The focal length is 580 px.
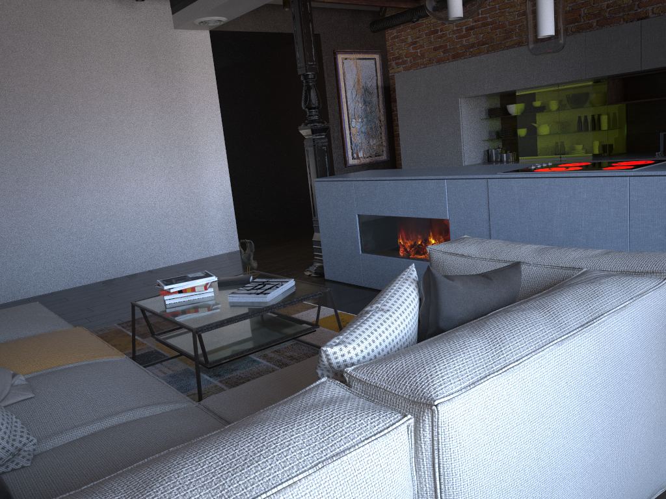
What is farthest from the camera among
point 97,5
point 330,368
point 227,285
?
point 97,5

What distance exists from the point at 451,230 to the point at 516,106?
9.94ft

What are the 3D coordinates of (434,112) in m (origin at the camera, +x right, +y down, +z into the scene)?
(1.14, -1.58, 6.45)

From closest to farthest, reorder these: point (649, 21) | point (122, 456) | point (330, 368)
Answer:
point (330, 368), point (122, 456), point (649, 21)

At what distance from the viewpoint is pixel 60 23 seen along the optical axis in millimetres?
5293

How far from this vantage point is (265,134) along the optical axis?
8.50 metres

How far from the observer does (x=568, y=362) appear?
4.30 ft

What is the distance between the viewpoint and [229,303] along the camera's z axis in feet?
9.21

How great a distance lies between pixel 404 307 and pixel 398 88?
5747mm

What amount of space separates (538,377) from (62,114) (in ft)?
17.4

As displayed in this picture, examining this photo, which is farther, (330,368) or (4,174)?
(4,174)

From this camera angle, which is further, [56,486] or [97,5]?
[97,5]

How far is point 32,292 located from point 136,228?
1.14 meters

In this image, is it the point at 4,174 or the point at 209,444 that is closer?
the point at 209,444

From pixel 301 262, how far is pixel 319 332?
2163 mm

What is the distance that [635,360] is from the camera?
4.86ft

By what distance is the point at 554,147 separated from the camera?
578 centimetres

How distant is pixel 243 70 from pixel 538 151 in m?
4.69

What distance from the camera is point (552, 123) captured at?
5740mm

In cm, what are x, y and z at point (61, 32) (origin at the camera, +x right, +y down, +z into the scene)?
(-250, -203, 531)

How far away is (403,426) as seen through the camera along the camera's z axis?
100cm

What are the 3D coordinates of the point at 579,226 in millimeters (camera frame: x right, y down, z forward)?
(1248, -136, 2924)

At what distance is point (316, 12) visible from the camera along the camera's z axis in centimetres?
702
